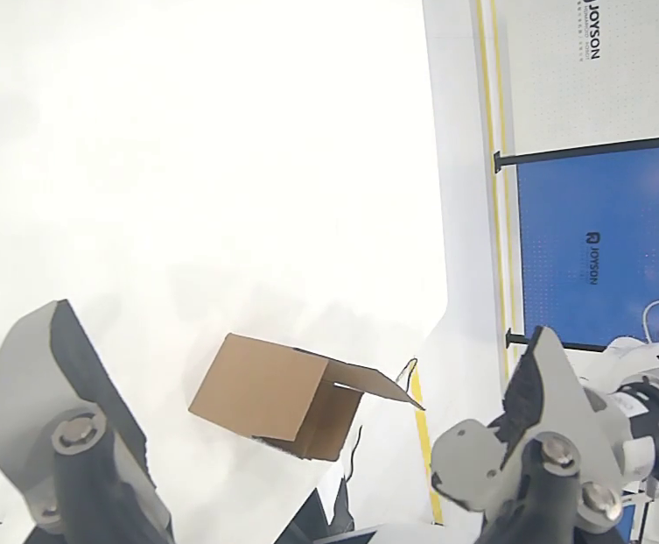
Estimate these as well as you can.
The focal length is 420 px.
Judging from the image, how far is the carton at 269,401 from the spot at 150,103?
Around 243 millimetres.
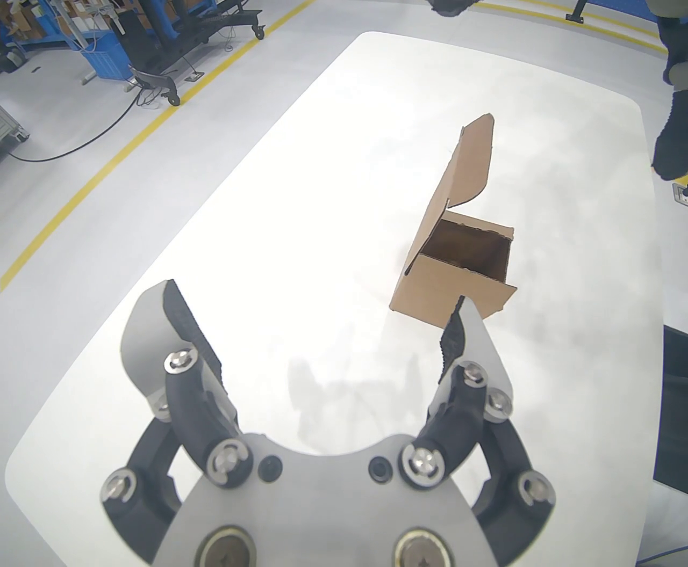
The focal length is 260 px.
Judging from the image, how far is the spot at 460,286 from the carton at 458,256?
Around 61 millimetres.
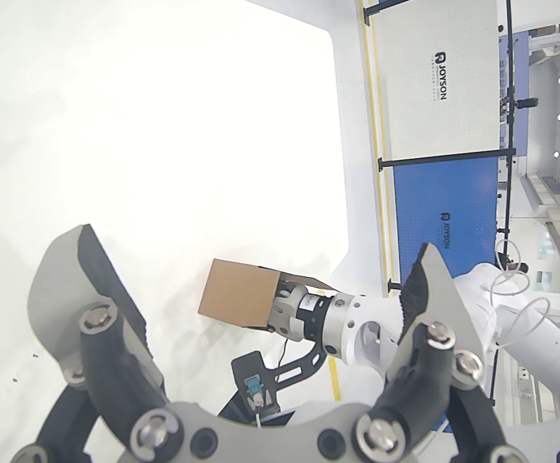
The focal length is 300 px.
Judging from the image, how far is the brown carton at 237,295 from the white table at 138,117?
Around 238 millimetres.
